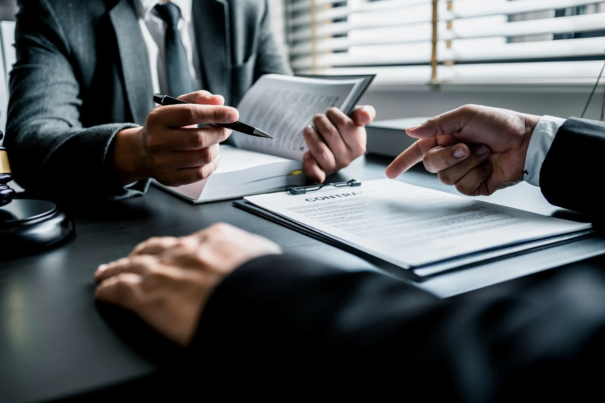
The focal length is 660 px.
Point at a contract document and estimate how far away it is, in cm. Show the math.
Pixel: (417, 222)
Endpoints: (245, 198), (588, 229)
Size in the image = √((588 − 245)² + (229 − 198)²) = 344 px
Actual size ≈ 31.1 cm
Depth = focal length × actual size ÷ size in the image = 660 × 31.1 ÷ 344 = 59.7 cm
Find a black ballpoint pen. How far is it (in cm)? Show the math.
Pixel: (231, 126)
Endpoints: (153, 95), (271, 137)
Size in the image = √((271 − 153)² + (137 − 95)²) = 125 px
Actual size ≈ 12.9 cm
Depth = focal length × actual size ÷ size in the image = 660 × 12.9 ÷ 125 = 68.1 cm
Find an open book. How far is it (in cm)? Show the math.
Pixel: (287, 132)
Endpoints: (192, 201), (372, 76)
Size in the image = √((372 − 192)² + (201 − 76)²) = 219 px
Actual size ≈ 28.4 cm
Depth = focal length × actual size ÷ size in the image = 660 × 28.4 ÷ 219 = 85.6 cm
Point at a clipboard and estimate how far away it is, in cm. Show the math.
Pixel: (420, 279)
Endpoints: (233, 203), (602, 252)
Size in the image = √((602 − 233)² + (252 − 203)²) = 372 px
Actual size ≈ 30.2 cm
Depth = focal length × actual size ÷ size in the image = 660 × 30.2 ÷ 372 = 53.6 cm
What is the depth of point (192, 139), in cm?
66.4
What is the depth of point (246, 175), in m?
0.743
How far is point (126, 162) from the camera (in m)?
0.731
